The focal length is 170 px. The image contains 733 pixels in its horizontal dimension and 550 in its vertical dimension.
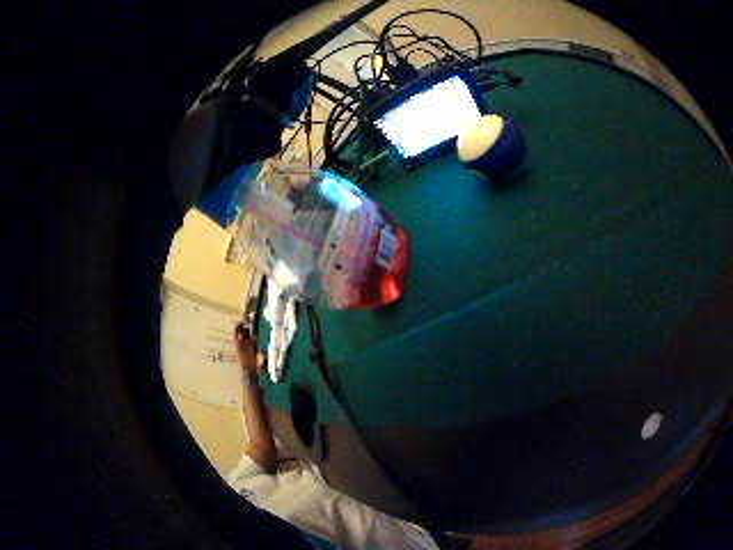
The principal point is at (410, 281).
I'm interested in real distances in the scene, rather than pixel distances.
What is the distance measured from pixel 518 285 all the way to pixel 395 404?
89 mm

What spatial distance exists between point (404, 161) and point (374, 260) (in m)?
0.17

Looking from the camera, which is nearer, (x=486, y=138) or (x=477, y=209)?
(x=486, y=138)

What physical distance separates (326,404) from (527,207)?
0.23 metres

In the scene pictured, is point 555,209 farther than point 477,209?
No

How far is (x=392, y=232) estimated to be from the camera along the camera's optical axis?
0.16 m

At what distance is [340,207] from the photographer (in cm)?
10.9

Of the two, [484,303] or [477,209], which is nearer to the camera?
[484,303]

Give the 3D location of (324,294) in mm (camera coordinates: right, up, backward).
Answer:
(-57, -9, -108)

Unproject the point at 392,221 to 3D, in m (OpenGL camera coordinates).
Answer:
(-0.018, 0.061, -0.170)

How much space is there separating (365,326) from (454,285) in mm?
106

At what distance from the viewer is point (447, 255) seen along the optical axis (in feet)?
0.47

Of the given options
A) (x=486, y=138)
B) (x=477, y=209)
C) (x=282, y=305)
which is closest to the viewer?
(x=486, y=138)

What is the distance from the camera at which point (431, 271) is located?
0.491 ft

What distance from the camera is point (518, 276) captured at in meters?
0.10

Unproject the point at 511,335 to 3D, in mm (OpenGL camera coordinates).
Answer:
(41, -22, -62)

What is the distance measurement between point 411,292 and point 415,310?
18mm

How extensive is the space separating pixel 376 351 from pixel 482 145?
16.3cm

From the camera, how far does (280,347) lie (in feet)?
1.07

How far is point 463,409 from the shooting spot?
2.50 inches

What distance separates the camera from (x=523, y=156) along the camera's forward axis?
9.9 cm

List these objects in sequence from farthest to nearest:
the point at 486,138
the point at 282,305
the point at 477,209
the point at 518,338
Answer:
1. the point at 282,305
2. the point at 477,209
3. the point at 486,138
4. the point at 518,338

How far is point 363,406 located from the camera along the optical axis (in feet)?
0.32
